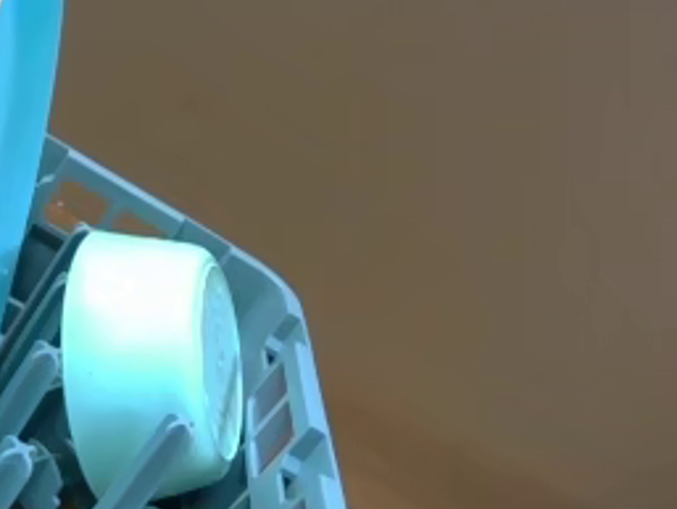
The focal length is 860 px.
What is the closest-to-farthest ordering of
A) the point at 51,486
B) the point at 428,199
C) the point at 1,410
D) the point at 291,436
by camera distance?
the point at 1,410 < the point at 51,486 < the point at 291,436 < the point at 428,199

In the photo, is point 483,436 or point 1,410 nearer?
point 1,410

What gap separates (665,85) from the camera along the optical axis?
2.023 feet

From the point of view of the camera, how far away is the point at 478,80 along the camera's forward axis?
597 millimetres

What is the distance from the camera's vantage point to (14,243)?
1.098ft

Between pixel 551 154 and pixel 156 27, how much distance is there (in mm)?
278

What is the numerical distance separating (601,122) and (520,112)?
5.5 cm

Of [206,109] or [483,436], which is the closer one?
[206,109]

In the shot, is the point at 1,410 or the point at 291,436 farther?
the point at 291,436

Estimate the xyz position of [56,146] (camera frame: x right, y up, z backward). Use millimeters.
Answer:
(-137, 53, -405)

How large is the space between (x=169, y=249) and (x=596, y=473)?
51.3 cm

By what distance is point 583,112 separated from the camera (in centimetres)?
61.5

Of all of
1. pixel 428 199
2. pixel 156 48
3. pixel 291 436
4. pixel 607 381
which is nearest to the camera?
pixel 291 436

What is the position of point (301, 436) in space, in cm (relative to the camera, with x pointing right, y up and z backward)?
(-1.5, -7.0, -33.1)

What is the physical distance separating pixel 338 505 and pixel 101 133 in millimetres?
366

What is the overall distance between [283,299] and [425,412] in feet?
0.985

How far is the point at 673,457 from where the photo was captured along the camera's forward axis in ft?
2.443

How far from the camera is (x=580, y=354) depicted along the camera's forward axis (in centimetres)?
69.4

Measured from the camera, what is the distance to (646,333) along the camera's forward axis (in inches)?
27.26

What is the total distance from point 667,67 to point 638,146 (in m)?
0.052

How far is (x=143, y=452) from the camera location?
0.293 metres

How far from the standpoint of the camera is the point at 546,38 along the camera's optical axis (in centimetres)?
59.2

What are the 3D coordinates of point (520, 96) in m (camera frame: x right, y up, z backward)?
(0.114, 0.102, -0.605)
